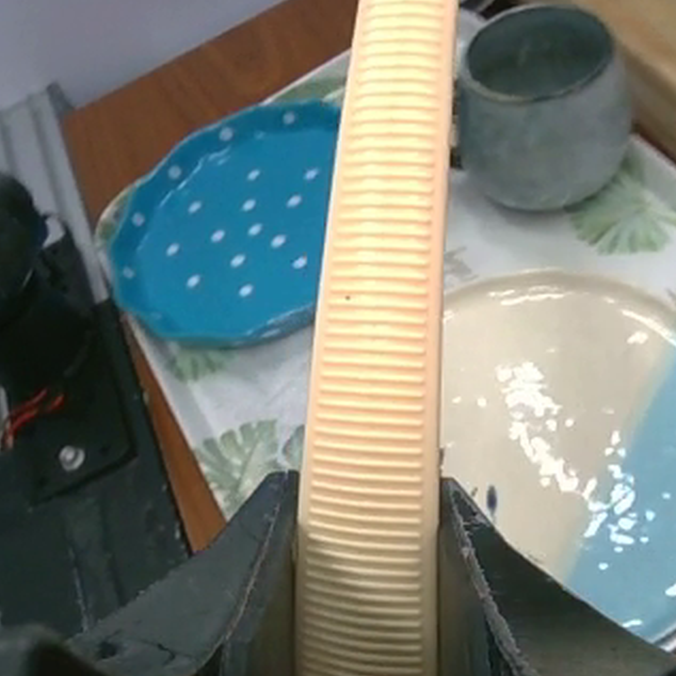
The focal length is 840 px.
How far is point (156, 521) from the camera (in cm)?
45.7
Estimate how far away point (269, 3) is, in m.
0.714
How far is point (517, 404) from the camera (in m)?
0.420
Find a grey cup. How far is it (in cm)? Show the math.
Pixel: (540, 103)
Edge pixels: (543, 5), (543, 212)
Size in the image = 212 - 5 = 207 px
Actual size ≈ 11.0 cm
Distance = focal length × actual size / size in the image = 840 × 11.0 / 207 = 44.6 cm
